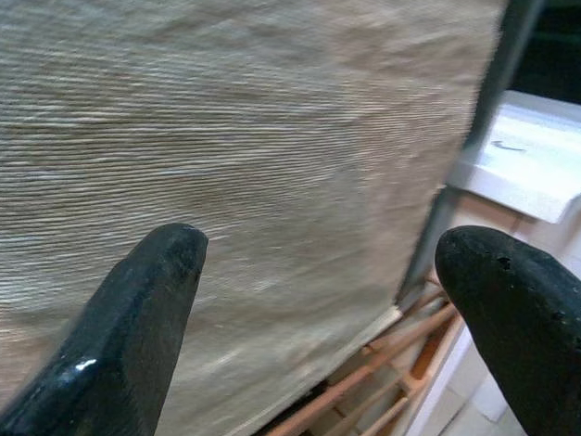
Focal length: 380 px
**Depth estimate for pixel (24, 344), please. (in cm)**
Its depth is about 12.6 centimeters.

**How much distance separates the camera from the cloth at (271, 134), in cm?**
15.4 centimeters or so.

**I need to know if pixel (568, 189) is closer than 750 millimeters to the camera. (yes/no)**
Yes

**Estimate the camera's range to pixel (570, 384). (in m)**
Maybe 0.061 meters.

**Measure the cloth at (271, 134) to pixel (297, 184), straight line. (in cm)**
I get 3.2 centimeters.

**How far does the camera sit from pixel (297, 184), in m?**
Close to 0.178 meters.

